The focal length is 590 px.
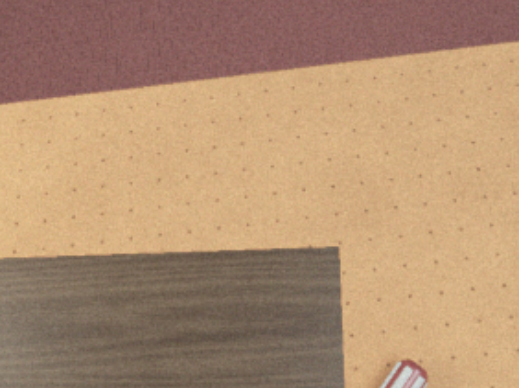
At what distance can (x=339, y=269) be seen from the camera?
0.39 metres

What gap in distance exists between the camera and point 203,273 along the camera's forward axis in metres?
0.40

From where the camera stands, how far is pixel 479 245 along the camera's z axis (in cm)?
38.1

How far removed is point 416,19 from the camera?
52.08 inches

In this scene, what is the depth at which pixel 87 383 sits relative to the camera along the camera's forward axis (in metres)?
0.39

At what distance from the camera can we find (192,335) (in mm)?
388

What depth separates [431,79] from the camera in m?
0.42

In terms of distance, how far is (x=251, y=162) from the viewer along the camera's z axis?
1.388 ft

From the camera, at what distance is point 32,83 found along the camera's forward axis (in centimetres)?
140.3
